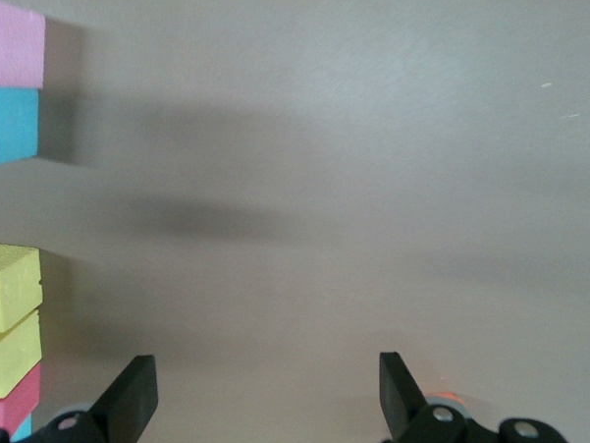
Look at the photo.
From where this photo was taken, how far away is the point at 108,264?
About 39.0 cm from the camera.

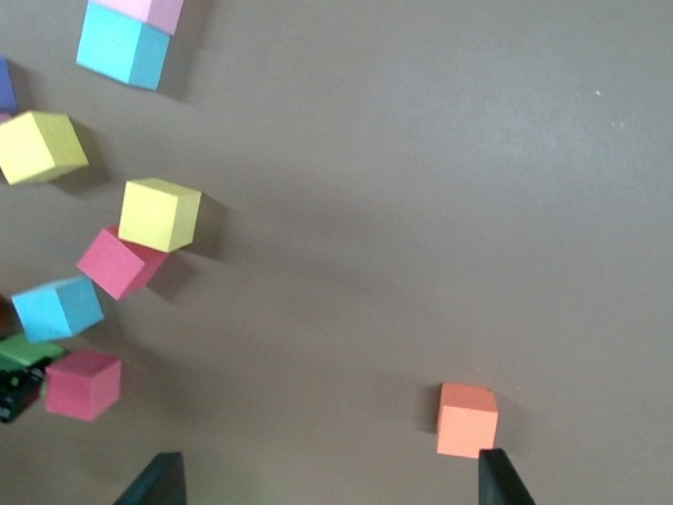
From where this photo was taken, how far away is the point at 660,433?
About 55.4 cm from the camera.

